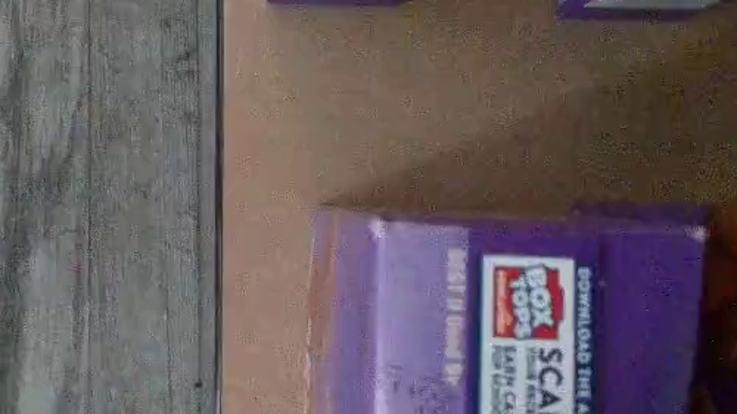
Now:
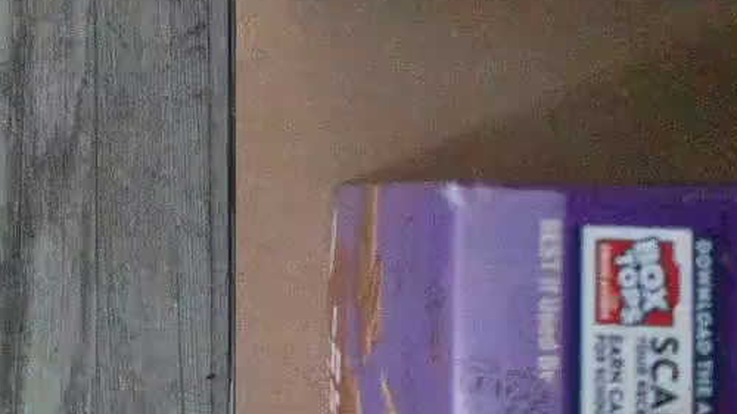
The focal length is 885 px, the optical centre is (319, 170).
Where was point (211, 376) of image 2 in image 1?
[199, 384]
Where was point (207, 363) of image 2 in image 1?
[195, 371]
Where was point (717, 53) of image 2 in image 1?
[669, 82]
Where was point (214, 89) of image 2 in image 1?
[203, 112]
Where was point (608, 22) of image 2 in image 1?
[569, 53]
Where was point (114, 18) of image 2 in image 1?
[107, 44]
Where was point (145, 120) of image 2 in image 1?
[136, 140]
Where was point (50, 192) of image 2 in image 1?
[46, 209]
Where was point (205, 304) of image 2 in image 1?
[193, 316]
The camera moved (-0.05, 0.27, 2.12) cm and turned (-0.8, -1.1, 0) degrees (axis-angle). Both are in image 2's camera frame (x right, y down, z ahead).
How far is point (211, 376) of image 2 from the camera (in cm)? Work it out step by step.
Match in image 1: (199, 384)
Lens distortion: small
Without the rotation = (199, 384) rotated by (0.8, 1.1, 0) degrees = (217, 370)
Parallax in x = 217 - 211 = 6 px, too small to triangulate
Depth by eye ≈ 37.2 cm
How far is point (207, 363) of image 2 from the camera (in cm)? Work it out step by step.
Match in image 1: (195, 371)
Lens distortion: small
Without the rotation = (195, 371) rotated by (0.8, 1.1, 0) degrees = (213, 358)
Parallax in x = 213 - 207 = 6 px, too small to triangulate
Depth by eye ≈ 37.2 cm
